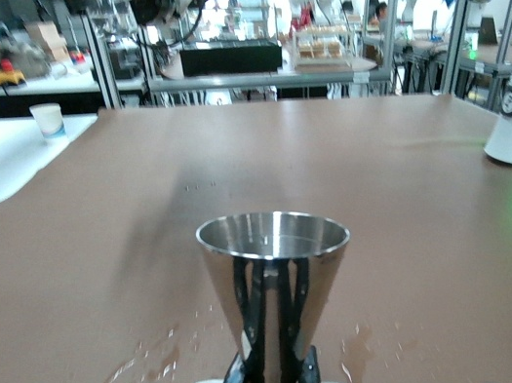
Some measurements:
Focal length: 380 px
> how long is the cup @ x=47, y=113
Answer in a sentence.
It measures roughly 92 millimeters.
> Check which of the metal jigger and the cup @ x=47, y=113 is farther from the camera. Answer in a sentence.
The cup is further.
